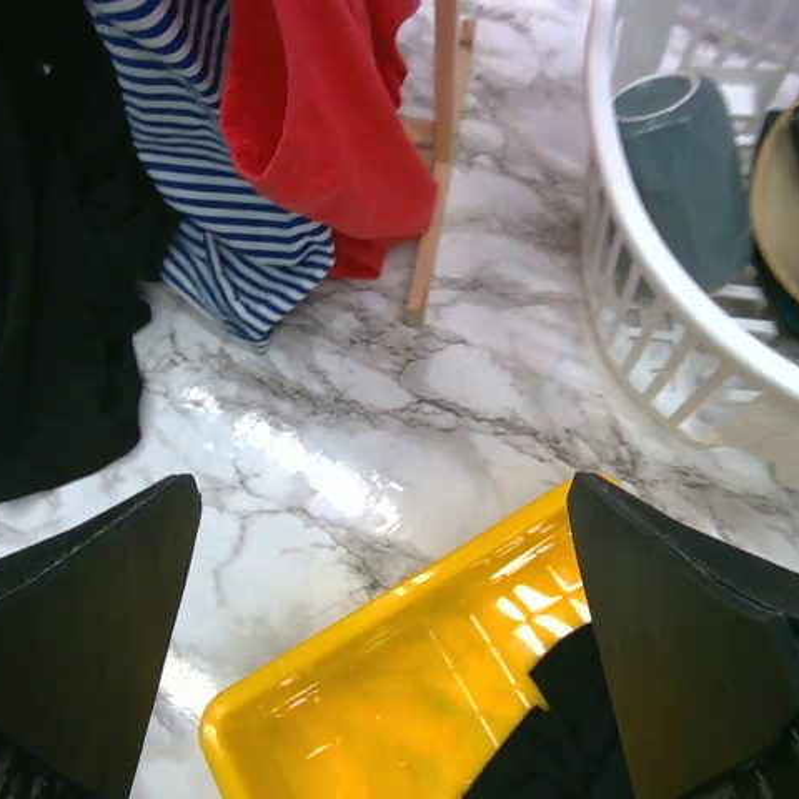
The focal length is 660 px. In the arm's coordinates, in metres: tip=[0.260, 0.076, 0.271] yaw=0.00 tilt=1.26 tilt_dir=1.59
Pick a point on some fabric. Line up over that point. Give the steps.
Fabric: pixel (315, 70)
Where the gripper would land: (418, 590)
Gap right in the image ~ -0.032 m
Gap up in the image ~ 0.184 m
Image right, in the arm's axes = (cos(yaw), sin(yaw)) = (cos(0.00), sin(0.00)) = (1.000, 0.000)
Image up, in the arm's axes = (-sin(yaw), cos(yaw)) = (0.000, 1.000)
Move = gap right * image right + gap up * image up = -0.032 * (1.000, 0.000) + 0.184 * (0.000, 1.000) = (-0.032, 0.184) m
Goal = tip + move = (0.260, 0.076) + (-0.032, 0.184) = (0.228, 0.260) m
Distance to move = sqrt((-0.032)**2 + 0.184**2) = 0.187 m
Already lined up (within 0.02 m)? 0.187 >= 0.02, so no
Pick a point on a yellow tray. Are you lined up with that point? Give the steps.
Yellow tray: pixel (393, 706)
Where the gripper would land: (418, 590)
Gap right in the image ~ -0.017 m
Gap up in the image ~ -0.058 m
Image right, in the arm's axes = (cos(yaw), sin(yaw)) = (cos(0.00), sin(0.00)) = (1.000, 0.000)
Image up, in the arm's axes = (-sin(yaw), cos(yaw)) = (0.000, 1.000)
Move = gap right * image right + gap up * image up = -0.017 * (1.000, 0.000) + (-0.058) * (0.000, 1.000) = (-0.017, -0.058) m
Goal = tip + move = (0.260, 0.076) + (-0.017, -0.058) = (0.243, 0.018) m
Distance to move = sqrt((-0.017)**2 + (-0.058)**2) = 0.060 m
Lined up (within 0.02 m)? 0.060 >= 0.02, so no
